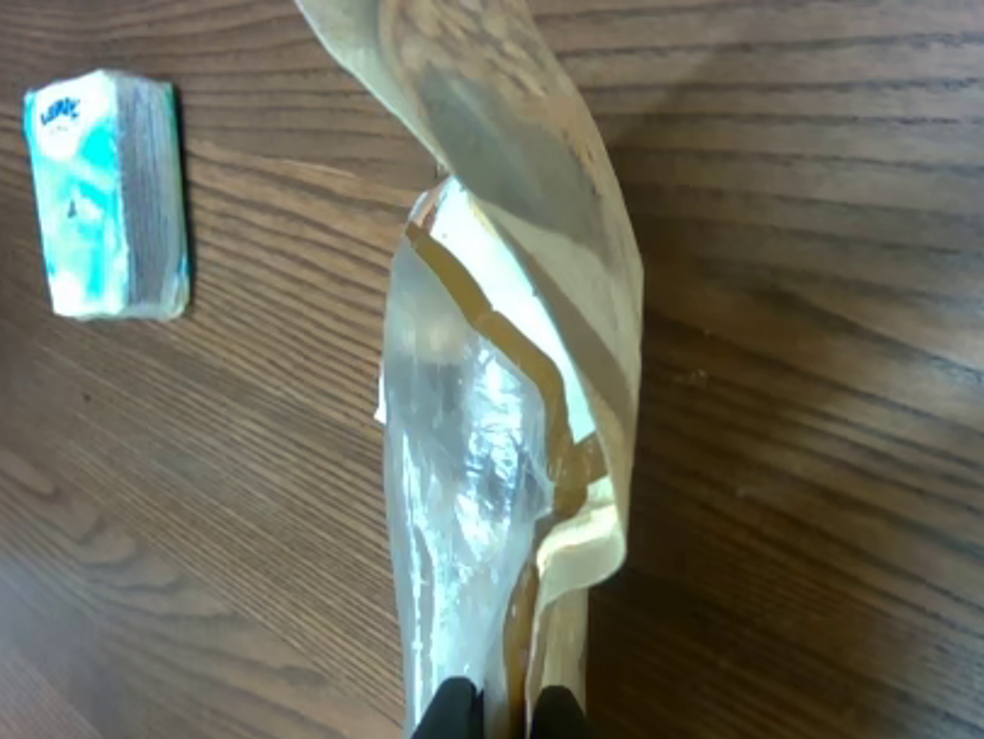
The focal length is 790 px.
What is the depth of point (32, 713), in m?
0.43
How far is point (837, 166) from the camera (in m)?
0.15
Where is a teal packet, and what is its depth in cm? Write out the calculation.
Position in the image: (103, 130)
Opposite edges: (96, 71), (116, 316)
Span in the image = √((116 − 96)² + (316 − 71)²) = 246 px
Physical span ≈ 7.4 cm
Depth = focal length × physical span ÷ span in the image = 790 × 7.4 ÷ 246 = 23.8 cm
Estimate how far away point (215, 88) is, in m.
0.25
